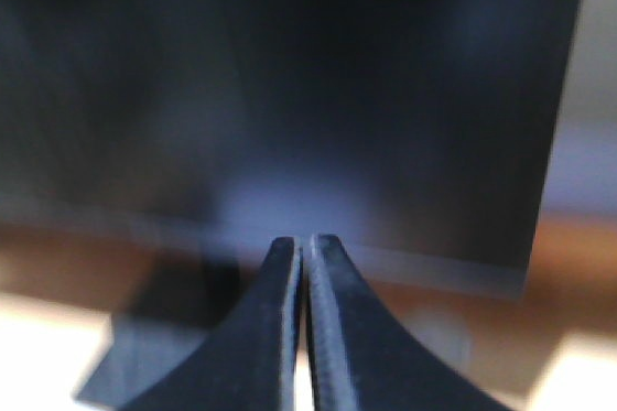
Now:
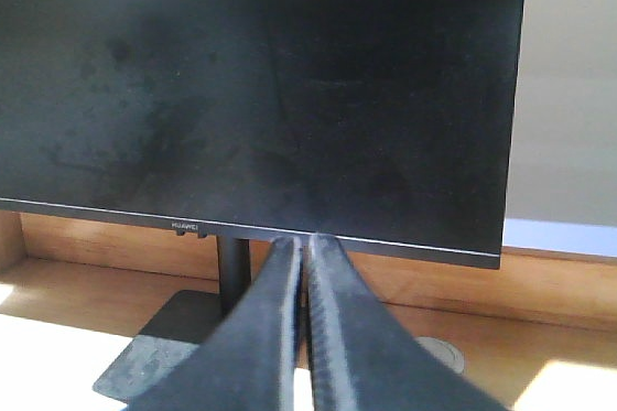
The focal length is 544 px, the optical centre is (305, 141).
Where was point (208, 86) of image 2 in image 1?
[160, 78]
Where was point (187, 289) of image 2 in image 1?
[171, 262]
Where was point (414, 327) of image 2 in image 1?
[420, 300]
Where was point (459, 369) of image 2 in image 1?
[471, 355]
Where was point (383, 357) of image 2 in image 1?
on the gripper
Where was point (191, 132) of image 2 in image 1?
[146, 131]
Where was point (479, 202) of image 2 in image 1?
[506, 209]
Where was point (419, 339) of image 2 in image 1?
[425, 317]
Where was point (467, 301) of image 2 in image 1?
hidden
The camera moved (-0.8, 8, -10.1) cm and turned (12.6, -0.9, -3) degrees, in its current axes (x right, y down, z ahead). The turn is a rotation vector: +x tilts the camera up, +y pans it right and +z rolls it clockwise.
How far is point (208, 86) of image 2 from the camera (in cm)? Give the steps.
Match in image 1: (160, 78)
Lens distortion: small
With the camera's turn undone = (160, 78) rotated by (-12.6, 0.9, 3) degrees = (170, 191)
Disparity in y = 191 - 86 = 105 px
Pixels from centre = 191 - 141 = 50 px
Depth = (focal length * move down - pixels from centre * move ahead) / disparity = (544 * 8 - 50 * (-10.1)) / 105 = (4352 - (-505)) / 105 = 4857 / 105 = 46.3 cm
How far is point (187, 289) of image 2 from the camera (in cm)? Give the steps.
Match in image 1: (171, 262)
Lens distortion: small
With the camera's turn undone = (171, 262) rotated by (-12.6, 0.9, 3) degrees = (160, 388)
Disparity in y = 388 - 289 = 99 px
Pixels from centre = 388 - 141 = 247 px
Depth = (focal length * move down - pixels from centre * move ahead) / disparity = (544 * 8 - 247 * (-10.1)) / 99 = (4352 - (-2494.7)) / 99 = 6846.7 / 99 = 69.2 cm
